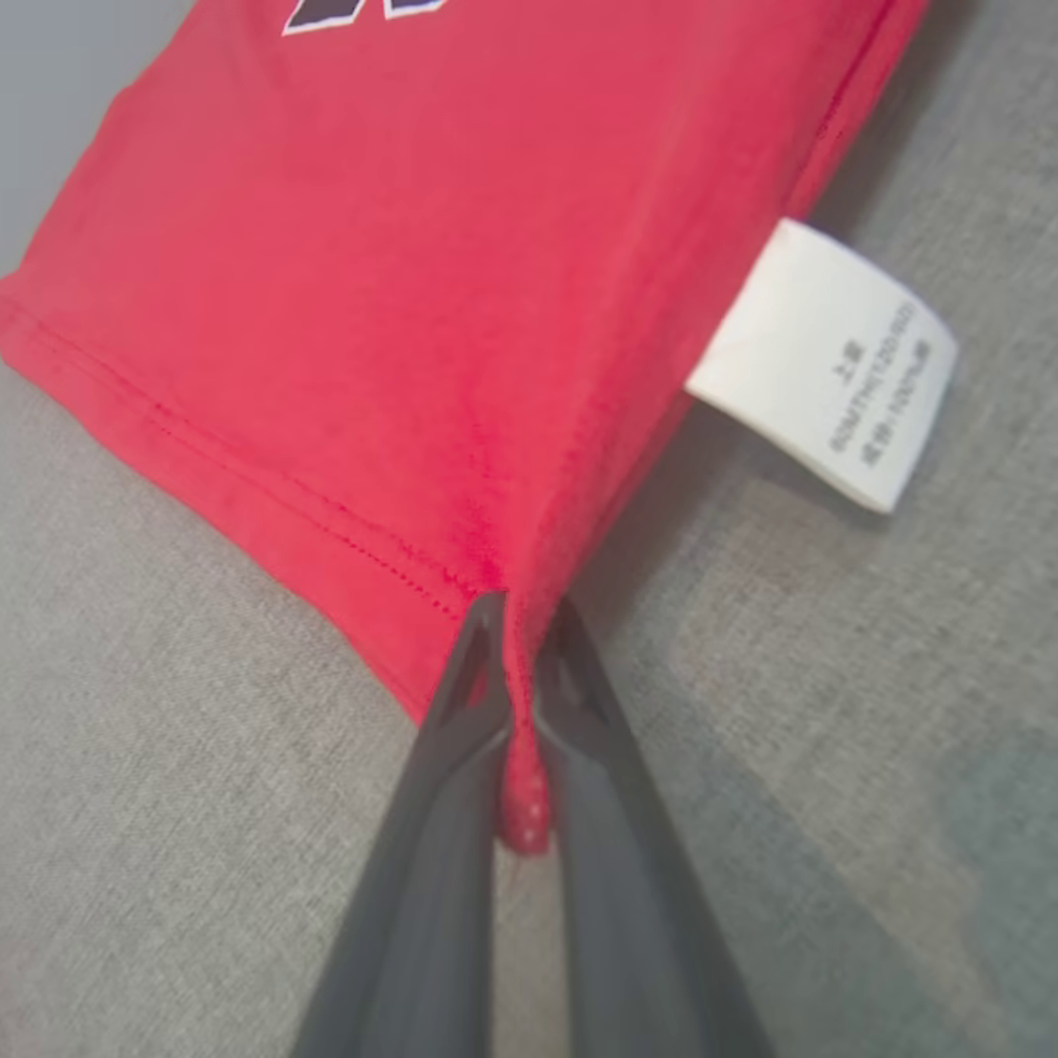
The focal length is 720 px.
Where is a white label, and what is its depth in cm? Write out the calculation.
Pixel: (822, 363)
Edge pixels: (786, 453), (890, 275)
Size in pixels = sqrt((890 - 786)**2 + (453 - 275)**2) = 206 px
Physical size ~ 2.7 cm
Depth = focal length * physical size / size in pixels = 720 * 2.7 / 206 = 9.4 cm
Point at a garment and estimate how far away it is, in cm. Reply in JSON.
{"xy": [418, 266], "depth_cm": 15.5}
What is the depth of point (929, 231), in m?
0.111
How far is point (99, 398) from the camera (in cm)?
19.8
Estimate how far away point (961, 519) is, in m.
0.100
